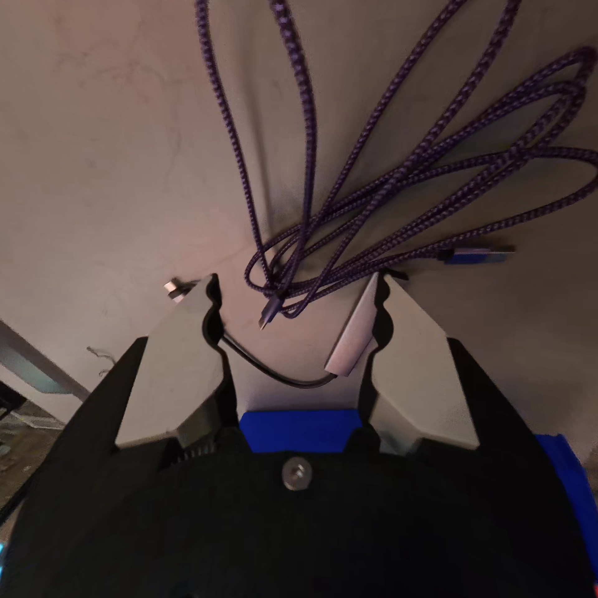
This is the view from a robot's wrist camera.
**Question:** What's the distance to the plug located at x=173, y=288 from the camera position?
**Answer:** 196 millimeters.

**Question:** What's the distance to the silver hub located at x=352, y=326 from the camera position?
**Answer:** 181 millimeters.

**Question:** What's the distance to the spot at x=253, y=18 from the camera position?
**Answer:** 101 millimeters.

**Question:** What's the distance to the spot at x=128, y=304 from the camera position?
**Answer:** 224 millimeters.

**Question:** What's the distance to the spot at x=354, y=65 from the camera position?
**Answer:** 103 millimeters.

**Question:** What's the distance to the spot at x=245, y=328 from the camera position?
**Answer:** 213 millimeters.

